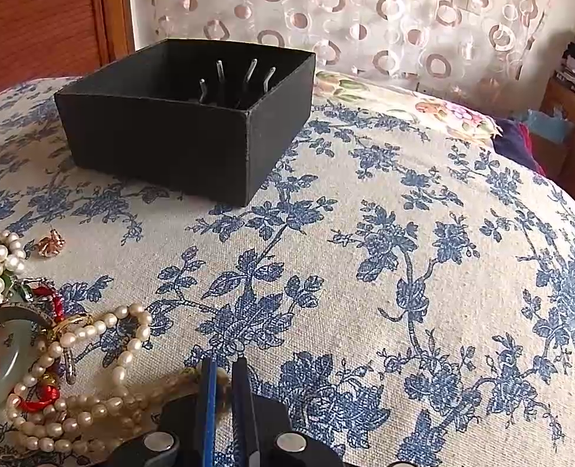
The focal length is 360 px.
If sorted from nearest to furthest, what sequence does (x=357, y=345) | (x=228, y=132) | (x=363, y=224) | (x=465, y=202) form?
(x=357, y=345), (x=228, y=132), (x=363, y=224), (x=465, y=202)

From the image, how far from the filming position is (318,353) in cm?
13.4

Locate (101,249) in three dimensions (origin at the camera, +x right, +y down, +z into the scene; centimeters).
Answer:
(-9.1, 0.6, 16.1)

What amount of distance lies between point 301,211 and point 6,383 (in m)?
0.164

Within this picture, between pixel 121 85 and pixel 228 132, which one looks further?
pixel 121 85

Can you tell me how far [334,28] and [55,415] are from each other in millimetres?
2081

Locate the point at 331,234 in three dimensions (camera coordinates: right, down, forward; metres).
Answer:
(0.023, 0.000, 0.184)

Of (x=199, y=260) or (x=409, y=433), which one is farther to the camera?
(x=199, y=260)

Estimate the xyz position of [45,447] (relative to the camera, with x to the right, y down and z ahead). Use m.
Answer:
(-0.079, 0.071, 0.085)

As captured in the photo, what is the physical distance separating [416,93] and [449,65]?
76.7 centimetres

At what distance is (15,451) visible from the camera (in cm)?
8.4

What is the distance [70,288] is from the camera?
14.1 cm

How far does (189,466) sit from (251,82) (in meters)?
0.256

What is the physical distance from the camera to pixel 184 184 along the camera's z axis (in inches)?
7.52

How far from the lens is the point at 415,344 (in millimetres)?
141

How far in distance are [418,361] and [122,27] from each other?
2.423 m

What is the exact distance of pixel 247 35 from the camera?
1886mm

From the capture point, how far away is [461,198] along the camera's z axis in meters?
0.227

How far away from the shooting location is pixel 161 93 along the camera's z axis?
0.269 m

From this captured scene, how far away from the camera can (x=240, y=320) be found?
141mm

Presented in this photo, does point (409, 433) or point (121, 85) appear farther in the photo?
point (121, 85)

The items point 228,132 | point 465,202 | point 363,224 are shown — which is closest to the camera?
point 228,132

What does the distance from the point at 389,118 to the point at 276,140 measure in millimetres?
143
